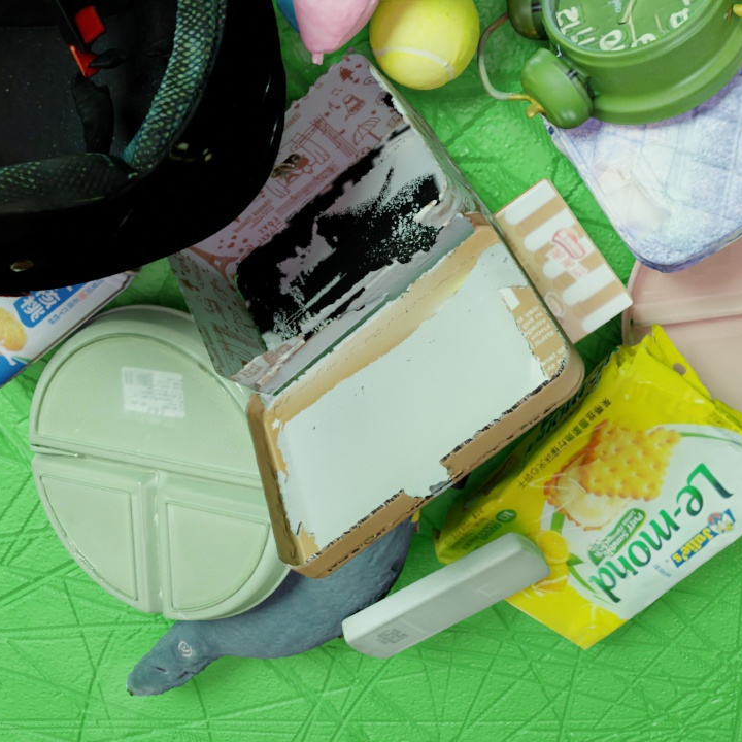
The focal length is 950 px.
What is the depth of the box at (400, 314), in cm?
53.0
